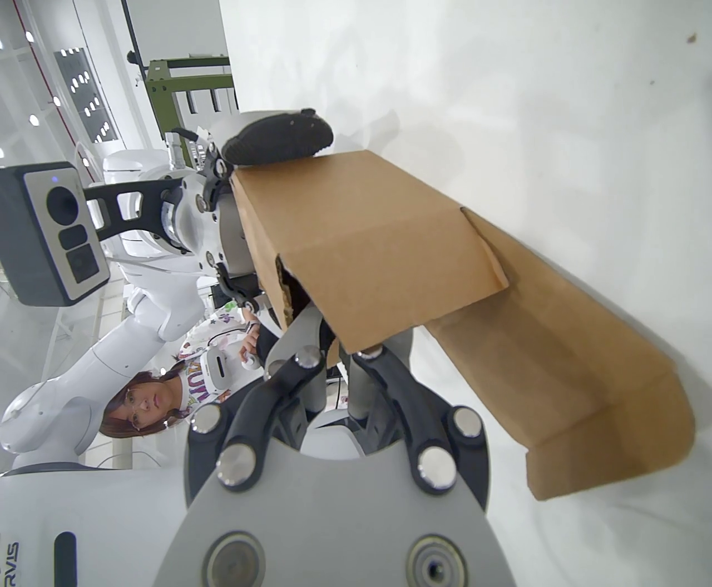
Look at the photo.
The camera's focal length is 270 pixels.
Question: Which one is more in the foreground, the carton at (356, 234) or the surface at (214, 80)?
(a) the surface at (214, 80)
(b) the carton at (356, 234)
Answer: (b)

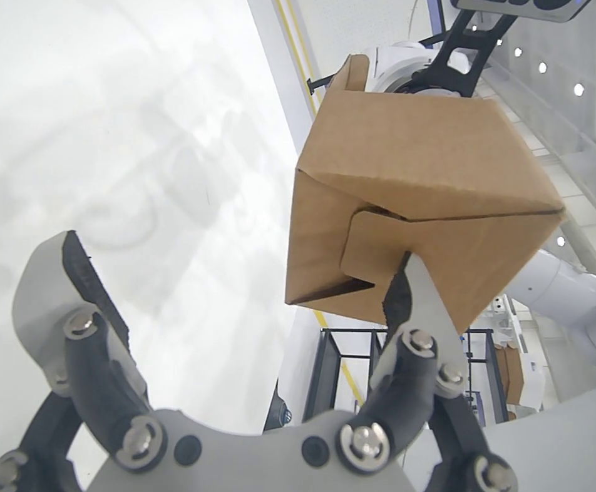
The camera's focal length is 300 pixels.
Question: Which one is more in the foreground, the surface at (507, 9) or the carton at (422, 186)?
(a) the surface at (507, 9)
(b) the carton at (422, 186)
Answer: (b)

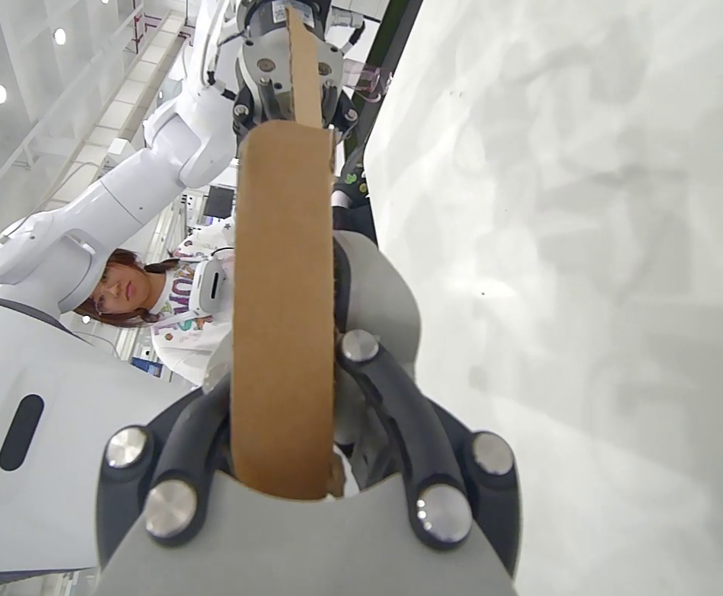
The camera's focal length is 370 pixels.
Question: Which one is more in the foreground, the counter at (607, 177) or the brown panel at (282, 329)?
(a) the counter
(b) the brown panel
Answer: (b)

